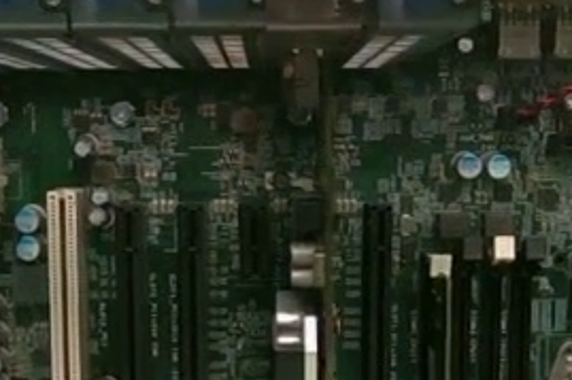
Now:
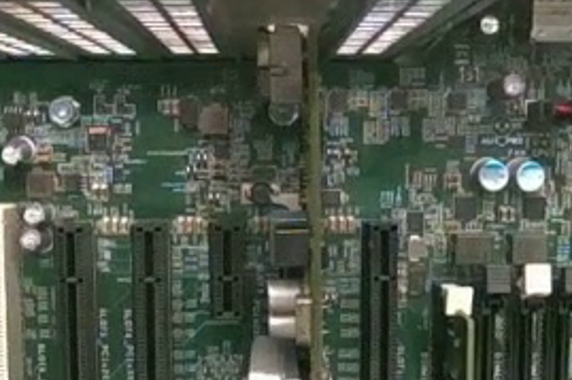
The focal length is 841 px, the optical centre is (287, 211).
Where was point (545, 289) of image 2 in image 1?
[510, 256]
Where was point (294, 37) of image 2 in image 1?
[313, 58]
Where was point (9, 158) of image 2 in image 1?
[80, 151]
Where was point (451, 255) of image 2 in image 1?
[436, 231]
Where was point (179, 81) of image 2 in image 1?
[215, 89]
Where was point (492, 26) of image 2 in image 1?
[467, 46]
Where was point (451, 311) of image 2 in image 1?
[434, 273]
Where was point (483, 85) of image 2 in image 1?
[461, 93]
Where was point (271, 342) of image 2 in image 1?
[292, 292]
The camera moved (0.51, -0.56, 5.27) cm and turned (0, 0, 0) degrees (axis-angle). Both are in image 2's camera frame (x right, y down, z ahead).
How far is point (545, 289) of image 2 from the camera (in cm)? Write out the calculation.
In image 1: (510, 256)
Lens distortion: small
With the camera's turn undone = (510, 256) rotated by (0, 0, 0) degrees = (510, 256)
Shift in x = 510 - 545 = -35 px
Pixels from centre = 510 - 287 = 223 px
Depth = (focal length * move right - pixels from centre * move ahead) / shift = (841 * 0.51 - 223 * 5.27) / (-35) = (428.91 - 1175.21) / (-35) = -746.3 / (-35) = 21.3 cm
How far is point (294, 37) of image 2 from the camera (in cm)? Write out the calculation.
In image 1: (313, 58)
Lens distortion: small
With the camera's turn undone = (313, 58) rotated by (0, 0, 0) degrees = (313, 58)
Shift in y = 58 - 37 = 21 px
Pixels from centre = 58 - 211 = -153 px
Depth = (focal length * move down - pixels from centre * move ahead) / shift = (841 * (-0.56) - (-153) * 5.27) / 21 = (-470.96 - (-806.31)) / 21 = 335.35 / 21 = 16.0 cm
